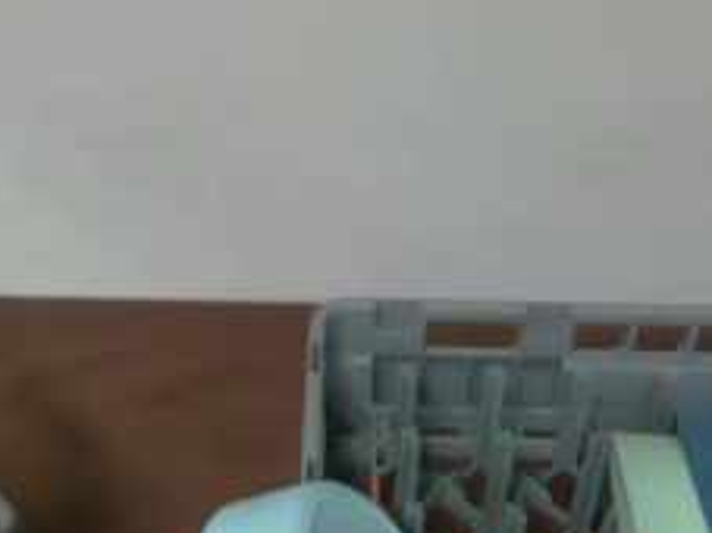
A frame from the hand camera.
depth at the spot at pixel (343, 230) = 75.3 cm.
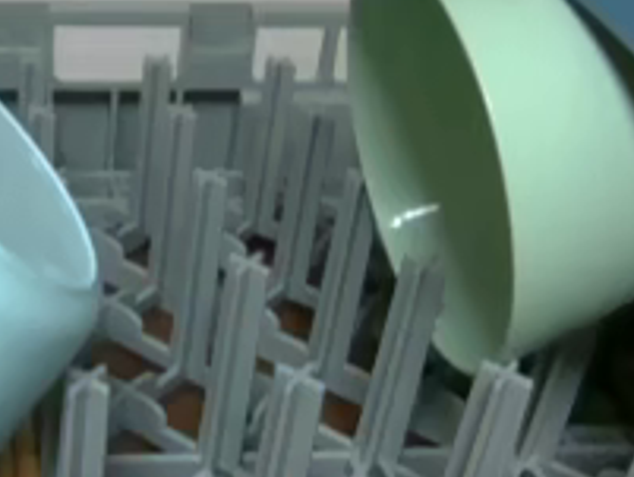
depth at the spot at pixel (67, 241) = 24.1 cm.
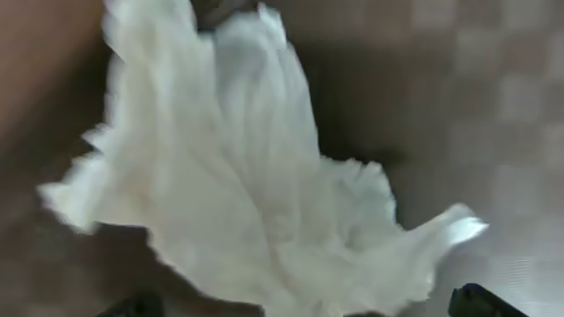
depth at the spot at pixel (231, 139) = 9.2 cm.
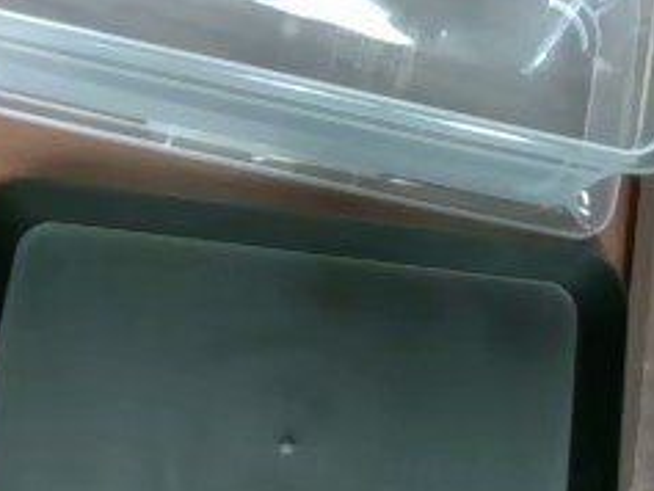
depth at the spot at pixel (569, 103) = 42.3 cm.
